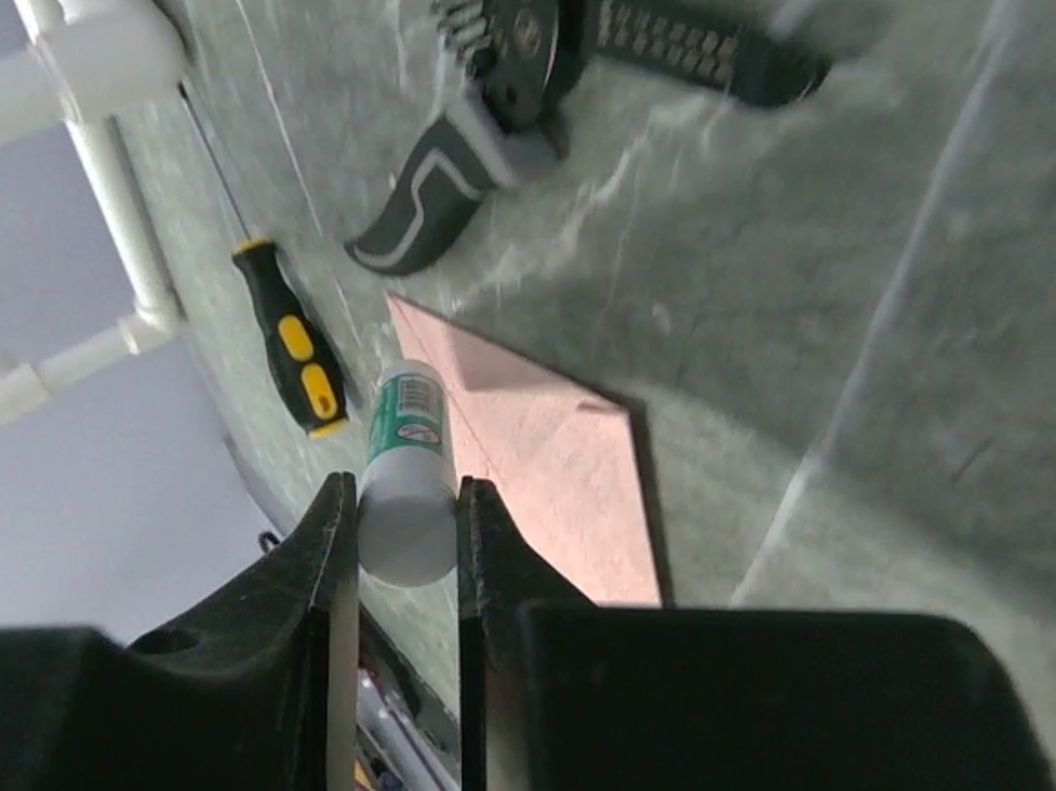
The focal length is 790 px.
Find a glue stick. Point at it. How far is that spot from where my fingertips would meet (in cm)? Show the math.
Where the fingertips would meet: at (423, 492), depth ~ 14.9 cm
Glue stick: at (409, 470), depth ~ 15.2 cm
Forward = object depth - fingertip depth = 15.2 - 14.9 = 0.3 cm
Right of the fingertips ~ -0.3 cm
Down from the fingertips ~ -0.4 cm
Total distance = sqrt(forward**2 + right**2 + down**2) = sqrt(0.3**2 + (-0.3)**2 + (-0.4)**2) = 0.6 cm
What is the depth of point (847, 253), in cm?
10.0
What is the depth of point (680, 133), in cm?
11.4
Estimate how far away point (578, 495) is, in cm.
18.9
